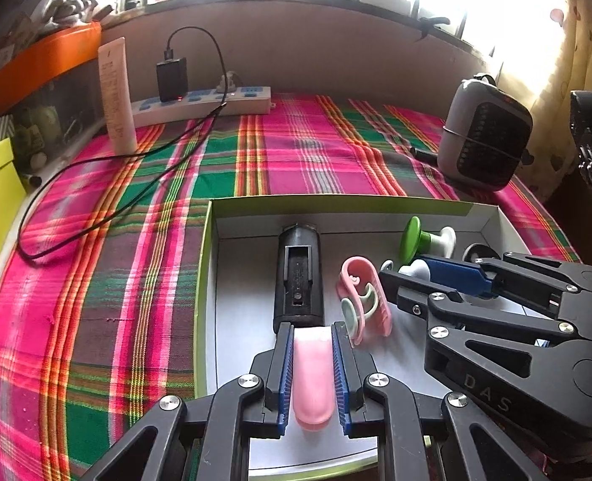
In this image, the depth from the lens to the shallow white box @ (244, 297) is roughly 14.5 cm.
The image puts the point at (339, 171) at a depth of 24.6 cm.
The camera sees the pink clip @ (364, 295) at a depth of 13.8 cm.
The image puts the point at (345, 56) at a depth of 42.3 cm.
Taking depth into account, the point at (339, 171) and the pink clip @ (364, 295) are 14.6 cm apart.
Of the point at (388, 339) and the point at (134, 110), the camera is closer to the point at (388, 339).
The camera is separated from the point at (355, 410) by 6.5 cm.
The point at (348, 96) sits 45.8 cm from the camera.
